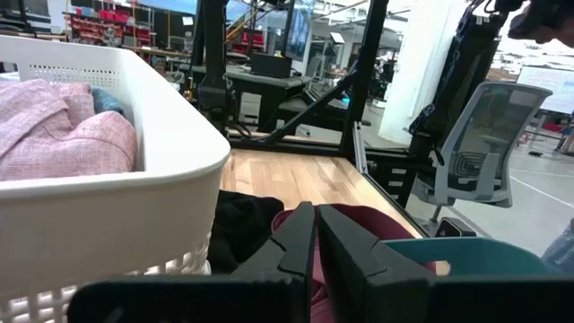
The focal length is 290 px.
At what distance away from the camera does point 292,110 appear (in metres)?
1.702

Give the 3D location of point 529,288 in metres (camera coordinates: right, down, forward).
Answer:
(0.030, 0.015, 0.036)

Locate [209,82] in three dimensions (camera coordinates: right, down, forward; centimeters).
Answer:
(-19.0, -19.5, 68.9)

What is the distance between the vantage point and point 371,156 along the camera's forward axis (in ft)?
3.764

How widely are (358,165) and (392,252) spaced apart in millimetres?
948

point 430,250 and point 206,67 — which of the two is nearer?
point 430,250

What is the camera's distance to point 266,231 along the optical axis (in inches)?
14.99

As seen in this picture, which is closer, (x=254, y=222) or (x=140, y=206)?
(x=140, y=206)

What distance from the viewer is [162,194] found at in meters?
0.094

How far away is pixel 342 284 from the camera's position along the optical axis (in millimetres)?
77

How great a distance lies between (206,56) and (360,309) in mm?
687

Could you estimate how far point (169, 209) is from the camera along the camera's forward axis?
9.8 centimetres

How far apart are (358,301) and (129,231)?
75mm

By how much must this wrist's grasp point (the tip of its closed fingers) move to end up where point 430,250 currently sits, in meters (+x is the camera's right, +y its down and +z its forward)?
(0.117, 0.058, 0.152)

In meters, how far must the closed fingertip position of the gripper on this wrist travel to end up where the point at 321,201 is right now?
0.554

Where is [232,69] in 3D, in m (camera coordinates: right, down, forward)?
(-0.329, -0.554, 1.679)

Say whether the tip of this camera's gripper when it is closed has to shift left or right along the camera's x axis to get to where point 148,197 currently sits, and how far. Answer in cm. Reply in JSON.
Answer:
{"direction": "left", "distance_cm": 5.5}

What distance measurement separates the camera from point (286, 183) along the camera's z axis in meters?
0.720

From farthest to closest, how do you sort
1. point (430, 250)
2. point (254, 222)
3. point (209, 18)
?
point (209, 18) > point (254, 222) > point (430, 250)

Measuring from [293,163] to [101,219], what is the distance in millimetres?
808

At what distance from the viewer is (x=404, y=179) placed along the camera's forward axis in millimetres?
1220

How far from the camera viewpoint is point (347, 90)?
3.387 feet

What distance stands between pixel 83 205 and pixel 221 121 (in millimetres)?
715

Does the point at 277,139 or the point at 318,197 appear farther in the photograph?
the point at 277,139

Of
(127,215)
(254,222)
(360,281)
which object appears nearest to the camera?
(360,281)

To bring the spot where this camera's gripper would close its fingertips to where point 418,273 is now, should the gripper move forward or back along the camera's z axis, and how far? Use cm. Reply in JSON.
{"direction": "back", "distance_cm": 5.0}
